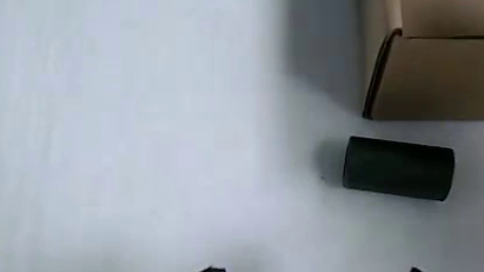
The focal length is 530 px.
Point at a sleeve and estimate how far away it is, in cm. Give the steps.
Pixel: (398, 167)
Edges: (344, 162), (452, 176)
Size in the image = sqrt((452 - 344)^2 + (176 - 162)^2) = 109 px
Real size ≈ 3.5 cm
Distance from the camera = focal length * real size / size in the image = 530 * 3.5 / 109 = 17.0 cm
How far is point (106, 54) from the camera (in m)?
0.214
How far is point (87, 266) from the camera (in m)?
0.183
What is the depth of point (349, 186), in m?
0.185
